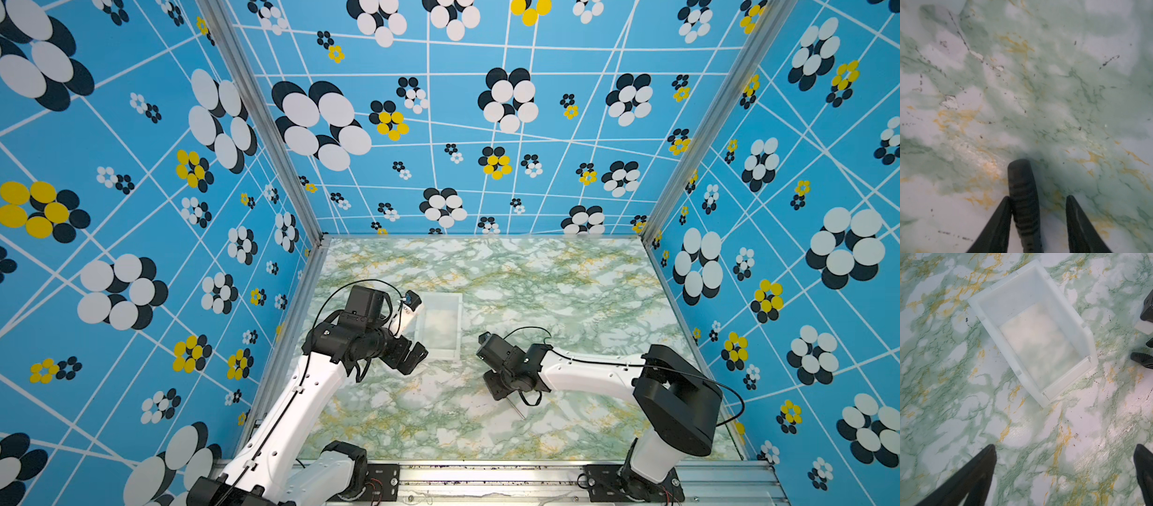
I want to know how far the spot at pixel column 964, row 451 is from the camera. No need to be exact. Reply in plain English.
Somewhere near 28 cm.
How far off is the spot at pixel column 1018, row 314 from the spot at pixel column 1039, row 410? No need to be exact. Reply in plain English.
Close to 18 cm.
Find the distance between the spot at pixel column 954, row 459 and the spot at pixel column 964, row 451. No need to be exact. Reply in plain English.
Close to 2 cm.
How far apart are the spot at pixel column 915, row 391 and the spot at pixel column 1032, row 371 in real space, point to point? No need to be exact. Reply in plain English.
approx 20 cm
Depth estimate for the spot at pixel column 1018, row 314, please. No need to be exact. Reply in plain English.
It's 29 cm away.
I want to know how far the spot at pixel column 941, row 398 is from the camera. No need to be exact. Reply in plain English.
It's about 30 cm away.
